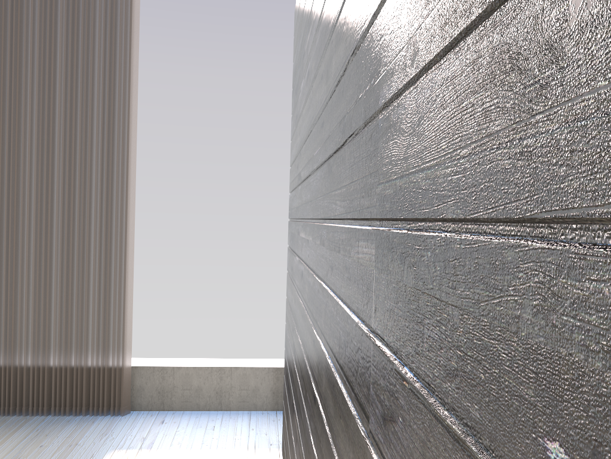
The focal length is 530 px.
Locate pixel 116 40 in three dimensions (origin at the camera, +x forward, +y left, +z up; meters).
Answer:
(2.95, 1.06, 1.05)

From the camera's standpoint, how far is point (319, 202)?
1.21m

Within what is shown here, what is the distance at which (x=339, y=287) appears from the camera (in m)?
0.87

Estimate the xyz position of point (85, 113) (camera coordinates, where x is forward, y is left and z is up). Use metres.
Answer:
(2.94, 1.22, 0.64)

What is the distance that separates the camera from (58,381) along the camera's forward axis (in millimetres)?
2956

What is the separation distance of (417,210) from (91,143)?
285 cm

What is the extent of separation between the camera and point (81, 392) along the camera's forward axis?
2.98 meters

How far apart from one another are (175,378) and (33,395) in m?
0.78

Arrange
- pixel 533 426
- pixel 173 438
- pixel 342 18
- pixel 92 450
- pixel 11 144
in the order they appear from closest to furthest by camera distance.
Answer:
pixel 533 426, pixel 342 18, pixel 92 450, pixel 173 438, pixel 11 144

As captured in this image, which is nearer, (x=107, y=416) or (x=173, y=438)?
(x=173, y=438)

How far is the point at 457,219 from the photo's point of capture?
357 millimetres

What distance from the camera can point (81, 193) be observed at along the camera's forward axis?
2959mm

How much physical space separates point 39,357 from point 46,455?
2.14 ft

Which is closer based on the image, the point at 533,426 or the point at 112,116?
the point at 533,426

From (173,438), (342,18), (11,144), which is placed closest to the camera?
(342,18)

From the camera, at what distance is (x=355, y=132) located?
773 mm

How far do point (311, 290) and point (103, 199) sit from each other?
6.65 ft

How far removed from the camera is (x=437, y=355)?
39 centimetres

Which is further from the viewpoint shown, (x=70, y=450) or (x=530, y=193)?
(x=70, y=450)

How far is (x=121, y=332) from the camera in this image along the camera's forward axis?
300 cm

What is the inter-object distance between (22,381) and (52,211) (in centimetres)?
97

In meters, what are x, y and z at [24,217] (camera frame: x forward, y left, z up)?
(2.94, 1.56, 0.06)

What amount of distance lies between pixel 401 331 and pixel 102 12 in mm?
3036
